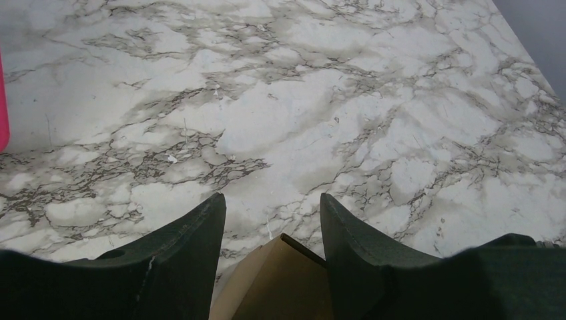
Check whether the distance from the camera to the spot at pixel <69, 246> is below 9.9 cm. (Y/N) N.
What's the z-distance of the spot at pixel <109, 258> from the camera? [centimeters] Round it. Approx. 7 cm.
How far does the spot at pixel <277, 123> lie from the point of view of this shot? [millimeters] Approx. 312 mm.
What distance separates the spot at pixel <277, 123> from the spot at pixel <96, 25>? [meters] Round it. Approx. 0.21 m.
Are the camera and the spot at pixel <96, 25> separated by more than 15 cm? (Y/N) Y.
